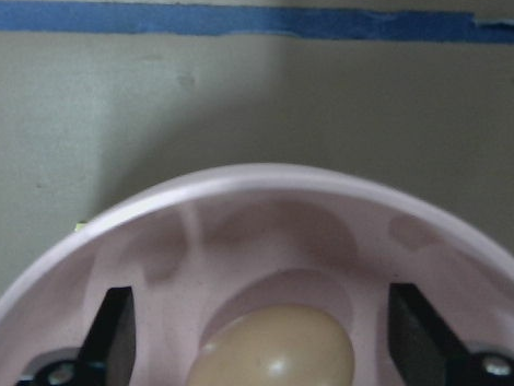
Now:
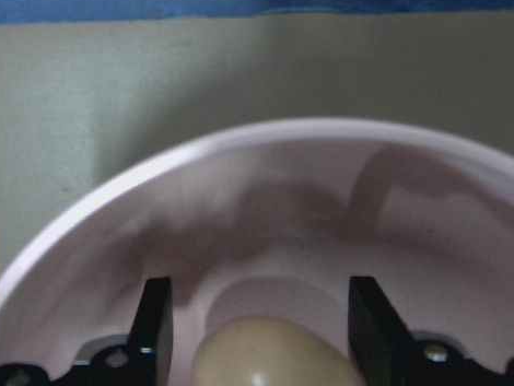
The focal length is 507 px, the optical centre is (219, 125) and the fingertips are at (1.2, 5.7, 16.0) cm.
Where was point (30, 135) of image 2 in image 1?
[8, 133]
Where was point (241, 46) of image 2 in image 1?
[207, 63]
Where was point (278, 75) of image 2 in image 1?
[240, 92]
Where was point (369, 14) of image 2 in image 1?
[326, 40]
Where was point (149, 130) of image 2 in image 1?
[119, 135]
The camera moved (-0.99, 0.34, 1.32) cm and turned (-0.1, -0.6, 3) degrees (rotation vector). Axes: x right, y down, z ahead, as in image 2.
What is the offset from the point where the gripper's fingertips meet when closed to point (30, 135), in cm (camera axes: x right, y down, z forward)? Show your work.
Match in image 1: (8, 133)
Lens distortion: small
With the camera's turn undone = (8, 133) rotated by (0.1, 0.6, -3) degrees = (15, 143)
Shift in x = 15 - 30 = -15 px
Pixels from centre = 15 - 219 = -204 px
Depth = (focal length * move right - pixels from centre * move ahead) / shift = (507 * (-0.99) - (-204) * 1.32) / (-15) = (-501.93 - (-269.28)) / (-15) = -232.65 / (-15) = 15.5 cm
Right of the camera = (x - centre x) * depth / focal length = (30 - 219) * 15.5 / 507 = -5.8 cm
Down from the camera = (y - centre y) * depth / focal length = (135 - 125) * 15.5 / 507 = 0.3 cm
Offset = (right, down, depth) - fingertips = (-5.8, 0.3, 15.5) - (1.2, 5.7, 16.0) = (-7.0, -5.4, -0.5) cm
Between the fingers? no
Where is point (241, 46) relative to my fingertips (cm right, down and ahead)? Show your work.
Match in image 1: (207, 63)
Lens distortion: small
With the camera's turn undone = (207, 63) rotated by (0.1, 0.6, -3) degrees = (209, 63)
Shift in x = 209 - 241 = -32 px
Pixels from centre = 209 - 219 = -10 px
Depth = (focal length * move right - pixels from centre * move ahead) / shift = (507 * (-0.99) - (-10) * 1.32) / (-32) = (-501.93 - (-13.2)) / (-32) = -488.73 / (-32) = 15.3 cm
Right of the camera = (x - centre x) * depth / focal length = (241 - 219) * 15.3 / 507 = 0.7 cm
Down from the camera = (y - centre y) * depth / focal length = (46 - 125) * 15.3 / 507 = -2.4 cm
Offset = (right, down, depth) - fingertips = (0.7, -2.4, 15.3) - (1.2, 5.7, 16.0) = (-0.5, -8.1, -0.7) cm
Between the fingers? no
